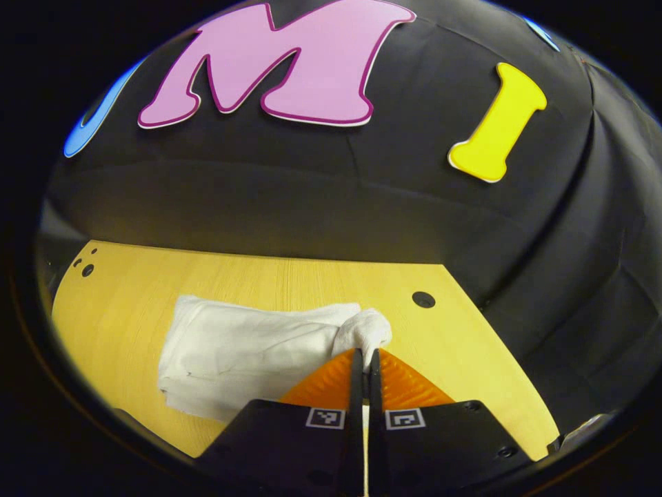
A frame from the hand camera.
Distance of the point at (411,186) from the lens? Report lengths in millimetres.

That's 335 millimetres.

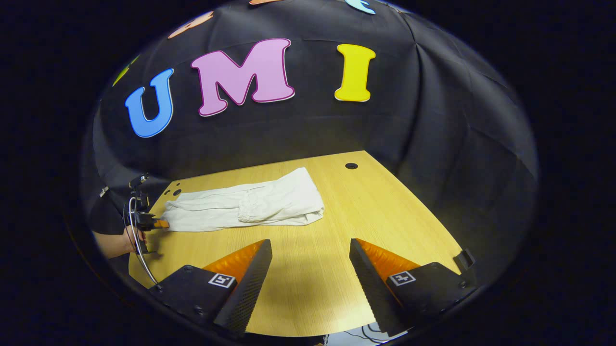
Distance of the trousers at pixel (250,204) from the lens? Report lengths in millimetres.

That's 429 millimetres.

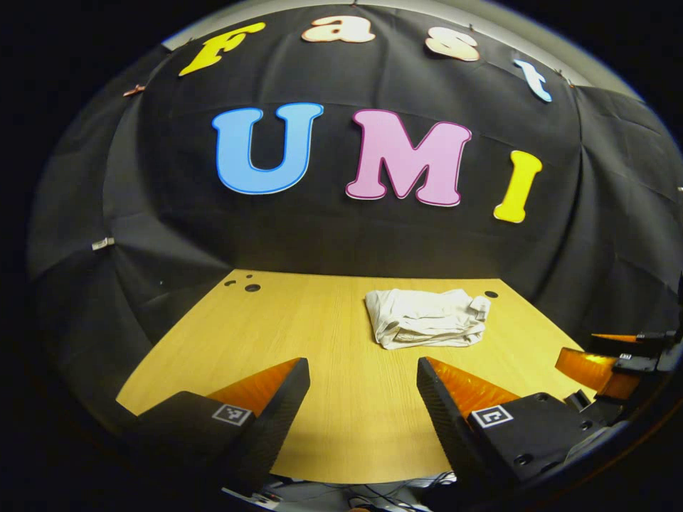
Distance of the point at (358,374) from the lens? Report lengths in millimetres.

That's 389 millimetres.

